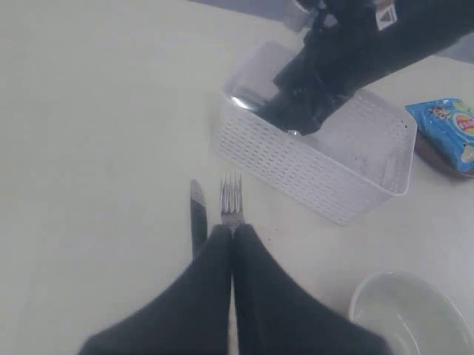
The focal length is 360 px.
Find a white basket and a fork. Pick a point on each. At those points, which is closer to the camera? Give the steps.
White basket: pixel (341, 170), depth ≈ 36.5 cm
Fork: pixel (231, 188), depth ≈ 42.3 cm
Compare the depths: 36.5 < 42.3
Closer to the camera: white basket
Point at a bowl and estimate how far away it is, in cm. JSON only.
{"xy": [395, 305], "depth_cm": 39.5}
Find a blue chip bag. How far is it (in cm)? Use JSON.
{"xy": [445, 120], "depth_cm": 63.8}
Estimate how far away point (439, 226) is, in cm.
50.5
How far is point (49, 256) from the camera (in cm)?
32.0
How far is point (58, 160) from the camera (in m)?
0.375
